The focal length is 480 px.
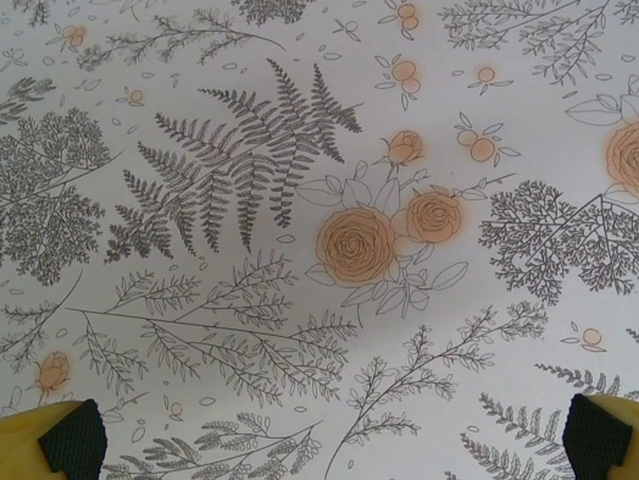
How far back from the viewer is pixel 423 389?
8.64 inches

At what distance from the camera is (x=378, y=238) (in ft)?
0.785

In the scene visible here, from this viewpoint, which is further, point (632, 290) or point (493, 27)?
point (493, 27)

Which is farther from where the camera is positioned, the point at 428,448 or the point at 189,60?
the point at 189,60

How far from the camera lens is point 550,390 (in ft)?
0.689

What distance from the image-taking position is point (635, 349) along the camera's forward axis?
0.208 m

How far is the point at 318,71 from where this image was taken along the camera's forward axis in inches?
10.49

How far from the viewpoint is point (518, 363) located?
0.705ft

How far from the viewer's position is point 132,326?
0.251 meters

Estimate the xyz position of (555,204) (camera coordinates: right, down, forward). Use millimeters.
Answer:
(114, -17, 228)

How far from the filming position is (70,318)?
0.849 ft

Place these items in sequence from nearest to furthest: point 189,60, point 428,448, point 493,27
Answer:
1. point 428,448
2. point 493,27
3. point 189,60

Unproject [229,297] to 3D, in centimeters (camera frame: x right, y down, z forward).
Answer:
(-4.6, 3.0, 24.6)

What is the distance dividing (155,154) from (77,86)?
0.246 feet

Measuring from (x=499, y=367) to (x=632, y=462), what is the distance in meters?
0.148

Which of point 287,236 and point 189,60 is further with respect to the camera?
point 189,60

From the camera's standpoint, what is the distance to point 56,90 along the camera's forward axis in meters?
0.295

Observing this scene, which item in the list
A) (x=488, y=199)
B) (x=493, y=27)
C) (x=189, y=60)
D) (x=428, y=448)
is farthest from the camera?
(x=189, y=60)

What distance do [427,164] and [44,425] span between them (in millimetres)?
206

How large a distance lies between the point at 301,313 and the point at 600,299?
14.0cm

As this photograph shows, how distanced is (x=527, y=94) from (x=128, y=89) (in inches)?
8.91

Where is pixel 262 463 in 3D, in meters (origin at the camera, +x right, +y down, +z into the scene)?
(-0.027, 0.106, 0.224)

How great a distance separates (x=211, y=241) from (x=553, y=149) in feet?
0.593
